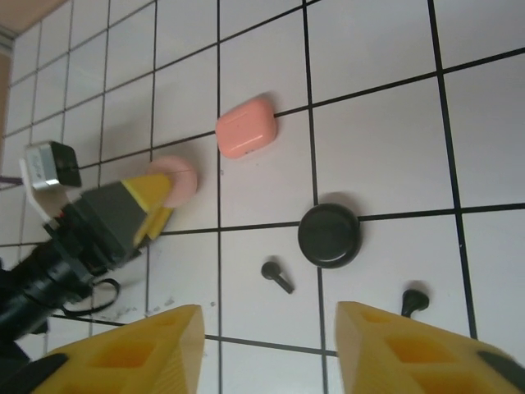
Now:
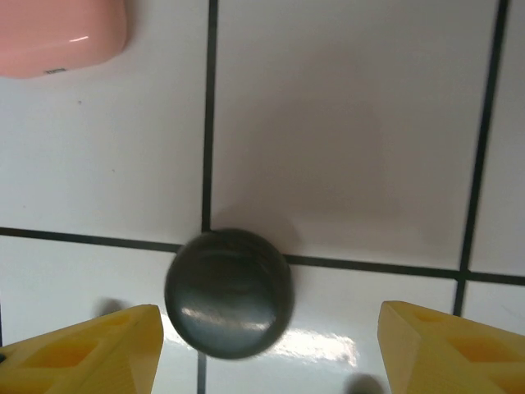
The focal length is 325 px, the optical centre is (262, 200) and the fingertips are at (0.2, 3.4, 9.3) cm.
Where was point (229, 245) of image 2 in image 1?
[326, 208]
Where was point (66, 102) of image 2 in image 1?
[252, 165]
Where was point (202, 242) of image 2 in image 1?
[313, 209]
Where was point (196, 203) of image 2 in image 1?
[310, 194]
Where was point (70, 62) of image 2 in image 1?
[255, 147]
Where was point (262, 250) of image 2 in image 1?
[343, 210]
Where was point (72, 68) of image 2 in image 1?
[256, 149]
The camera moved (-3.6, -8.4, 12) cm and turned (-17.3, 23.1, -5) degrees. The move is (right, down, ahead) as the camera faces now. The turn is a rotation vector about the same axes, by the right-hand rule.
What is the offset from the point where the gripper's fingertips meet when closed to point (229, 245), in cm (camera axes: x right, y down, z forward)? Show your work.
Match in image 1: (326, 208)
Lens distortion: small
With the camera's turn undone = (326, 208) rotated by (17.3, -23.1, 5) degrees = (196, 106)
Shift in y = 106 − 245 = -139 px
Pixels from centre = 106 − 200 = -94 px
Depth = (focal length × move down − pixels from centre × move ahead) ÷ shift = (325 × (-8.4) − (-94) × 12) ÷ (-139) = (-2730 − (-1128)) ÷ (-139) = -1602 ÷ (-139) = 11.5 cm
Right of the camera = (x − centre x) × depth ÷ focal length = (229 − 262) × 11.5 ÷ 325 = -1.2 cm
Down from the camera = (y − centre y) × depth ÷ focal length = (245 − 200) × 11.5 ÷ 325 = 1.6 cm
Offset = (right, down, depth) − fingertips = (-1.2, 1.6, 11.5) − (0.2, 3.4, 9.3) = (-1.4, -1.8, 2.2) cm
Between the fingers? no
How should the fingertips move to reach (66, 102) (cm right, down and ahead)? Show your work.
Match in image 1: (252, 165)
Lens distortion: small
With the camera's turn undone = (252, 165) rotated by (17.3, -23.1, 5) degrees = (112, 41)
Shift in y = 41 − 102 = -61 px
Pixels from centre = 41 − 200 = -159 px
Depth = (focal length × move down − pixels from centre × move ahead) ÷ shift = (325 × (-8.4) − (-159) × 12) ÷ (-61) = (-2730 − (-1908)) ÷ (-61) = -822 ÷ (-61) = 13.5 cm
Right of the camera = (x − centre x) × depth ÷ focal length = (66 − 262) × 13.5 ÷ 325 = -8.1 cm
Down from the camera = (y − centre y) × depth ÷ focal length = (102 − 200) × 13.5 ÷ 325 = -4.1 cm
Offset = (right, down, depth) − fingertips = (-8.1, -4.1, 13.5) − (0.2, 3.4, 9.3) = (-8.3, -7.5, 4.2) cm
Between the fingers? no
